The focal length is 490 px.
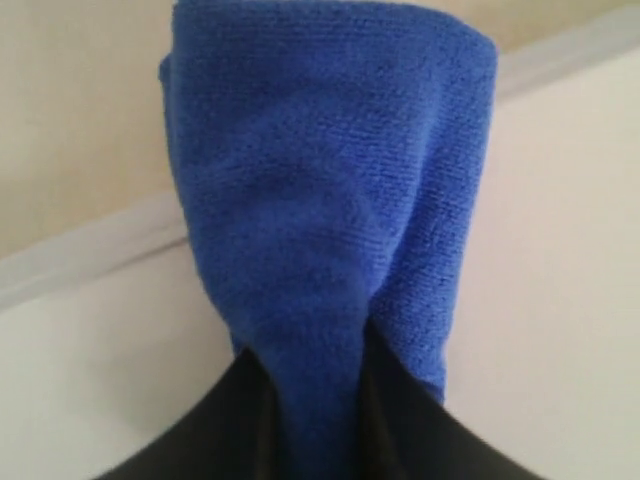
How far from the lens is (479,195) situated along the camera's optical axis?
13.4 cm

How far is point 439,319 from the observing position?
0.386 ft

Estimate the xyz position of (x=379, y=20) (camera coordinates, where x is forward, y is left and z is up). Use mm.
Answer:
(100, -12, 40)

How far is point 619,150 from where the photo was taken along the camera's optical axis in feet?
0.443

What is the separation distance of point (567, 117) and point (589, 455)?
9.2 cm

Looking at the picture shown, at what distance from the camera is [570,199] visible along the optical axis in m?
0.135

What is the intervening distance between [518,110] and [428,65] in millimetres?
44

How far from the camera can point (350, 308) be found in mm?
92

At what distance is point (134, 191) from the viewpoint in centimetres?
12.4

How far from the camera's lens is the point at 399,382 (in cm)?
8.2

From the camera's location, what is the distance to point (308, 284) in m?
0.091

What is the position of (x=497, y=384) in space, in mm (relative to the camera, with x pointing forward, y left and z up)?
(133, -48, -44)

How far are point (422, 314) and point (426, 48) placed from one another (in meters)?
0.059

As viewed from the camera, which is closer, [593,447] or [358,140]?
[358,140]

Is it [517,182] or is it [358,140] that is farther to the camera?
[517,182]

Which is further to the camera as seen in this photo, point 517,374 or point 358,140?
point 517,374

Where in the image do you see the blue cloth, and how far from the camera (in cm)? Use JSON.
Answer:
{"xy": [320, 191], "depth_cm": 9.9}

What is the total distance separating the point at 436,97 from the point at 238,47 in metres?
0.043
